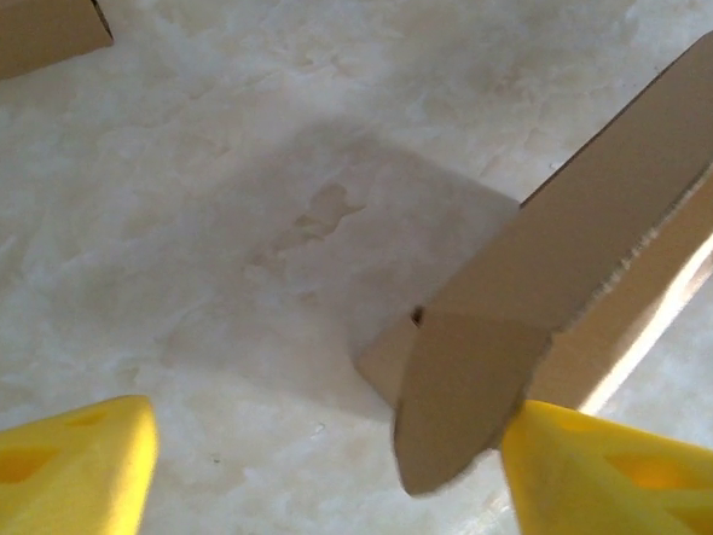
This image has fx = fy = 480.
Give the horizontal offset in the image from the fingertips to the brown cardboard box located at (x=22, y=15). Use cm. Return JSON. Use signs: + is left. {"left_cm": 17.9}
how far is the brown cardboard box located at (x=22, y=15) in front of gripper along the direction its pointing
Use cm. Return JSON. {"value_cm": 23.6}
How far up or down in the gripper frame must the TCP shift to be aligned with the brown cardboard box located at (x=22, y=15) in cm? Return JSON. Use signs: + is down. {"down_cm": -7.4}
